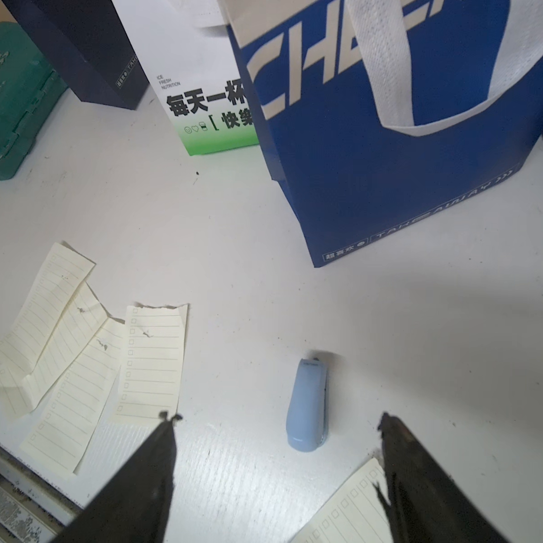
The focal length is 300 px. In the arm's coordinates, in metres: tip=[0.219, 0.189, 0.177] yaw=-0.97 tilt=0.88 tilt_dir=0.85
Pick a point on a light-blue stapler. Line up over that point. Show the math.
Light-blue stapler: at (307, 404)
Going straight down, the gripper lands at: (332, 413)
Error right in the picture ≈ -0.015 m
Error up in the picture ≈ 0.007 m
Picture right, in the arm's axes = (cos(yaw), sin(yaw)) = (cos(-0.97), sin(-0.97)) = (0.565, -0.825)
Picture up, in the arm's axes = (-sin(yaw), cos(yaw)) = (0.825, 0.565)
Move = error right * picture right + error up * picture up = -0.015 * (0.565, -0.825) + 0.007 * (0.825, 0.565) = (-0.003, 0.016) m
New position = tip + move = (0.219, 0.189) + (-0.003, 0.016) = (0.216, 0.205) m
Distance to move = sqrt((-0.003)^2 + 0.016^2) = 0.016 m
Lined up before the move (within 0.02 m)? 0.016 < 0.02, so yes
